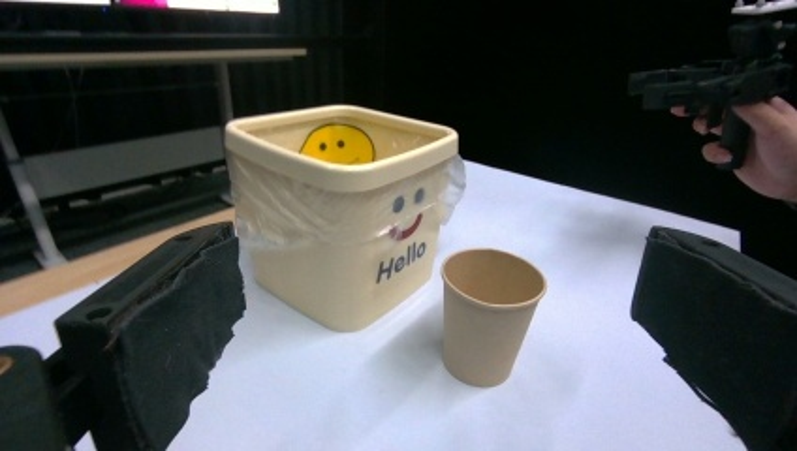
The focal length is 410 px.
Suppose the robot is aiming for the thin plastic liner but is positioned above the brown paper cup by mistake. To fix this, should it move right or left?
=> left
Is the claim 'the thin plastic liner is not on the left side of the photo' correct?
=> no
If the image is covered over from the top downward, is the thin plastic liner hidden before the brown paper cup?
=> yes
